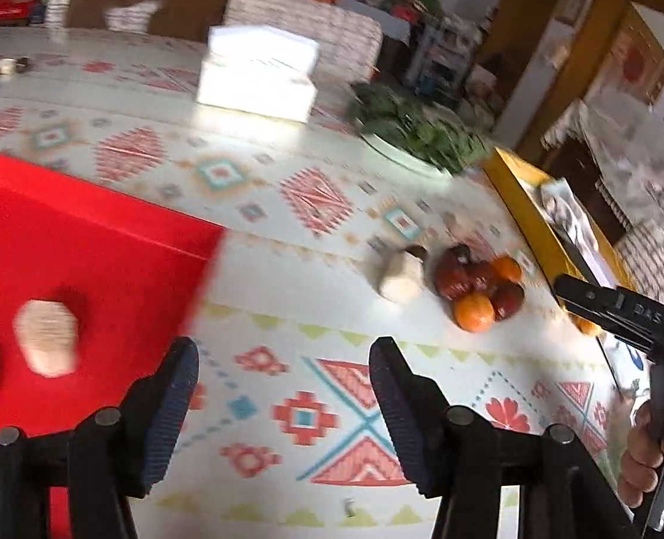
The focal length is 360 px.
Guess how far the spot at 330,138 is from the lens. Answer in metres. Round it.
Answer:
0.43 m
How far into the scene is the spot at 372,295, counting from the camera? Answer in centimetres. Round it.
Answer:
28 cm
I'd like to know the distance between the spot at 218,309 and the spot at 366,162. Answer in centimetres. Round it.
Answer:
28 cm
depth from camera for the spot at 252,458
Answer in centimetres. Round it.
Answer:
17 cm
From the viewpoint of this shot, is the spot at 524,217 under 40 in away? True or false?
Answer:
true
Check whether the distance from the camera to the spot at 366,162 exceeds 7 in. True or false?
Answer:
true
